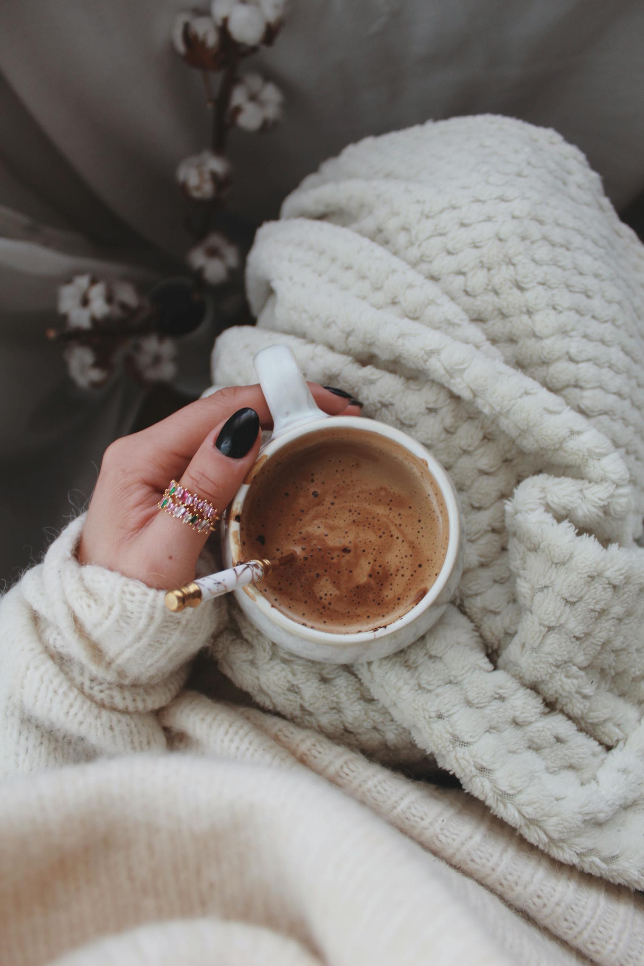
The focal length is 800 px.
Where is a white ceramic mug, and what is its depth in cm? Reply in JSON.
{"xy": [303, 424], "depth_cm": 30.0}
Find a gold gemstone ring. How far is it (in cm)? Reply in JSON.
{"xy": [188, 508], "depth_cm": 29.5}
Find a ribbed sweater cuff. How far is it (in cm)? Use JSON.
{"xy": [113, 617], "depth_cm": 29.3}
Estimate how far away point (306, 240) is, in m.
0.379
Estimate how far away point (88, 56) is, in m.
0.413
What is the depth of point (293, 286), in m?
0.365
